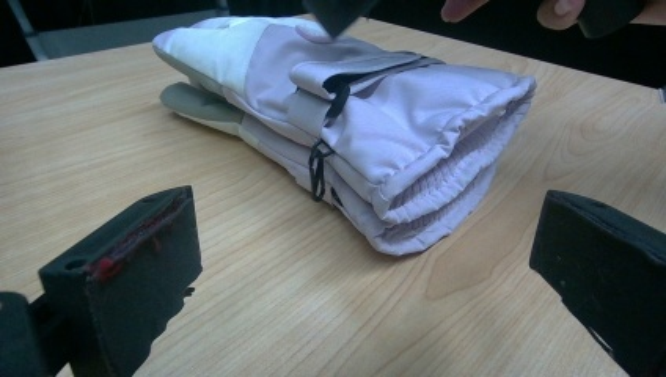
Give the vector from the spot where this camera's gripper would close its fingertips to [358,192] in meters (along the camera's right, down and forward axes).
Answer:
(0.001, -0.006, 0.028)

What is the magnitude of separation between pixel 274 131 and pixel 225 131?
56 mm

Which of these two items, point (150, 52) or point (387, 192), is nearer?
point (387, 192)

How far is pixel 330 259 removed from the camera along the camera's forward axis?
163mm

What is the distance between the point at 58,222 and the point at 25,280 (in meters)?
0.039

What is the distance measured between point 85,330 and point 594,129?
33.4 centimetres

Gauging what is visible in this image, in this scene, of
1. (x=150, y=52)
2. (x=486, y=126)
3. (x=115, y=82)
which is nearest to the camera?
(x=486, y=126)

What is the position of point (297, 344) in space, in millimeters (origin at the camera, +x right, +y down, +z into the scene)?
(-14, 60, 131)

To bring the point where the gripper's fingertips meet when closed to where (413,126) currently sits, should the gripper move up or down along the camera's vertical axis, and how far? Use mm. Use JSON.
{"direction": "up", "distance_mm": 34}

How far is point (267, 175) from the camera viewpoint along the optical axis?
21.7cm

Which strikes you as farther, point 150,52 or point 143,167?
point 150,52

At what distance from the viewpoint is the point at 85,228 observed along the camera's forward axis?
6.99 inches

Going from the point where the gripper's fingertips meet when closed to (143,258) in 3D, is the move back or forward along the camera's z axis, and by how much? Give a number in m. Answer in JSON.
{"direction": "back", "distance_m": 0.050}

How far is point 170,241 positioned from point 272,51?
144mm

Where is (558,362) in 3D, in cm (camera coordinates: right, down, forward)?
(8.4, 6.4, 12.6)

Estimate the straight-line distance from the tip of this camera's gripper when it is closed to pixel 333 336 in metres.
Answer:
0.055

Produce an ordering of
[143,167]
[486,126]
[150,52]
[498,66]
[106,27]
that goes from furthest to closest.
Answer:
[106,27] > [150,52] > [498,66] > [143,167] > [486,126]

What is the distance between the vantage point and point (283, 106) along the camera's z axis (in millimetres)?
175

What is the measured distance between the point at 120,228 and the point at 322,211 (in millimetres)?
133

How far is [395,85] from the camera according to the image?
15.4 centimetres

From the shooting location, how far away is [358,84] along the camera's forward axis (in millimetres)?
151

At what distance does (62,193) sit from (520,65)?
17.57 inches

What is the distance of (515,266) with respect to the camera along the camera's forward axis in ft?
0.527

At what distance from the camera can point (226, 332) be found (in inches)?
5.27

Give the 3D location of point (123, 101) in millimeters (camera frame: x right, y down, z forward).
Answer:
(-187, -78, 301)

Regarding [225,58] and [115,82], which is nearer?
[225,58]

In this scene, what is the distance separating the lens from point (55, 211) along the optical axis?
0.617 ft
